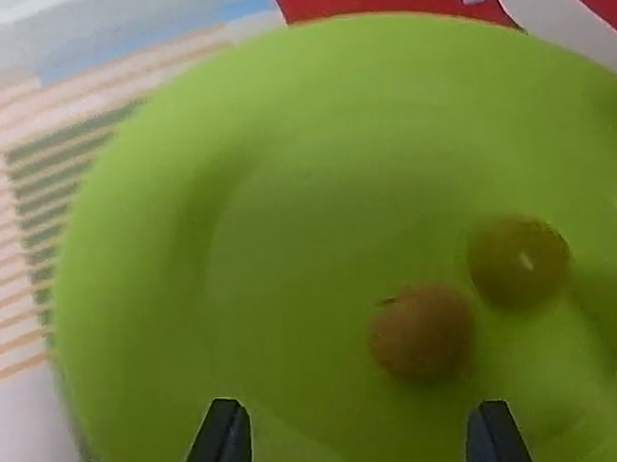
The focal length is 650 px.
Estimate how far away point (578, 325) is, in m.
0.18
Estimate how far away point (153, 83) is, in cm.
24.0
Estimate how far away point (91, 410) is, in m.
0.15
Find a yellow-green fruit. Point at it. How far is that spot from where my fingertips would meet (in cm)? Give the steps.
Where the fingertips would meet: pixel (357, 422), depth ~ 13.1 cm
Yellow-green fruit: pixel (515, 258), depth ~ 18.4 cm
Ahead = object depth - fingertip depth = 18.4 - 13.1 = 5.3 cm
Right of the fingertips ~ 4.5 cm
Down from the fingertips ~ -3.3 cm
Total distance = sqrt(ahead**2 + right**2 + down**2) = sqrt(5.3**2 + 4.5**2 + (-3.3)**2) = 7.7 cm
